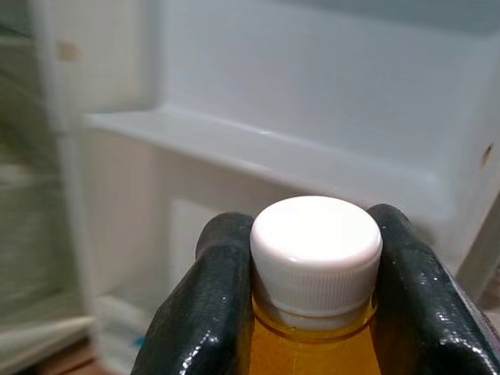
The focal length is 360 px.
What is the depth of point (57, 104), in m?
0.30
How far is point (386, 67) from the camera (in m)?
0.27
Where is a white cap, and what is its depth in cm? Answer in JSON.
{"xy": [314, 244], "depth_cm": 7.1}
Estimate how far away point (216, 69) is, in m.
0.33
